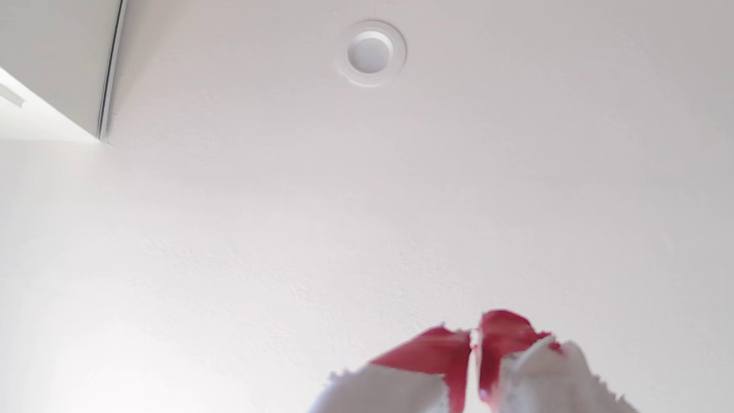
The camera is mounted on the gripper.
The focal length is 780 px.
Input: Please determine how far apart the ceiling @ (558,193) and the point at (141,213) are.
(1) 1.4 feet (2) 3.1 feet
Output: 2
Input: From this vantage point, how far off is the ceiling @ (558,193)?
(1) 1.8 feet (2) 3.1 feet (3) 5.4 feet
Output: 3
Input: Roughly how far is the point at (383,107) from the point at (540,24) in the actual scene?
(1) 4.8 feet (2) 2.5 feet (3) 0.7 feet (4) 1.4 feet
Output: 4
Input: Depth reading at the point at (179,187)?
(1) 5.7 feet (2) 10.3 feet (3) 1.7 feet (4) 3.1 feet
Output: 1
Input: camera to the point at (141,213) distance pls
(1) 19.5 feet (2) 36.4 feet (3) 5.6 feet (4) 10.5 feet
Output: 3
